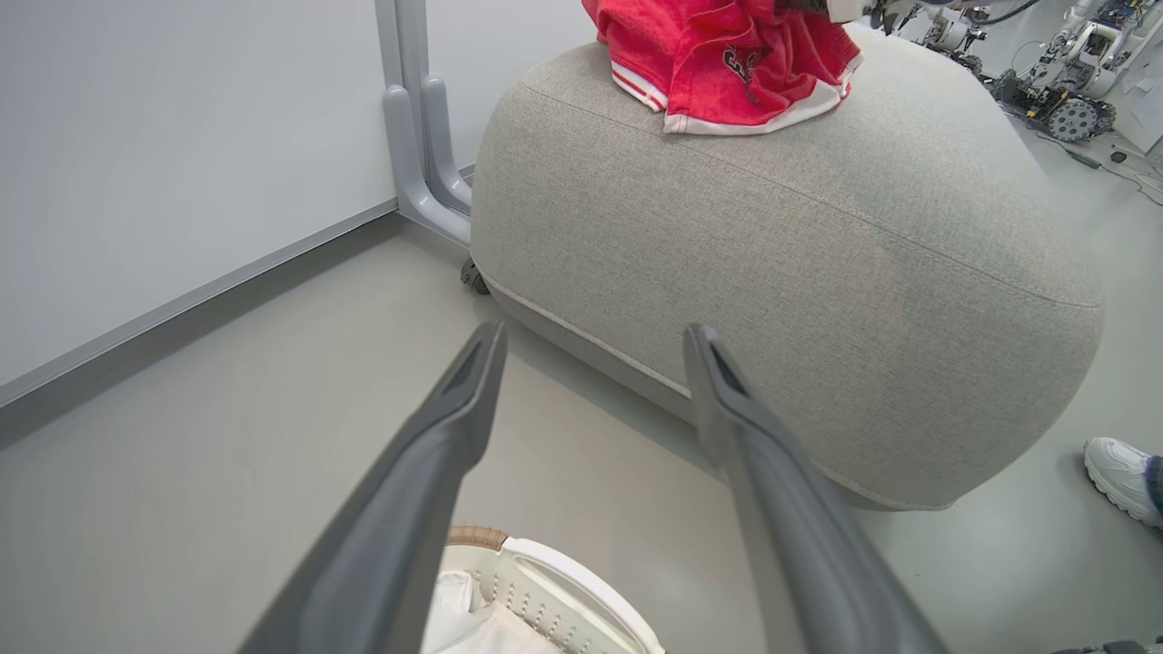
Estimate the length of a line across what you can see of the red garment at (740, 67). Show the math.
Actual span ≈ 21.1 cm
Opposite edges: (612, 67), (855, 67)
Span in the image = 855 − 612 = 243 px
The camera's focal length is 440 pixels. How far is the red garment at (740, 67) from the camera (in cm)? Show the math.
Depth = focal length × actual span ÷ span in the image = 440 × 21.1 ÷ 243 = 38.2 cm
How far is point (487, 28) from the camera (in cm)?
68.7
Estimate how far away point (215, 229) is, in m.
0.486
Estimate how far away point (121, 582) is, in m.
0.351
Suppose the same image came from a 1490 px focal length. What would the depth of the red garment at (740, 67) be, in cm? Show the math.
Depth = focal length × actual span ÷ span in the image = 1490 × 21.1 ÷ 243 = 129.4 cm
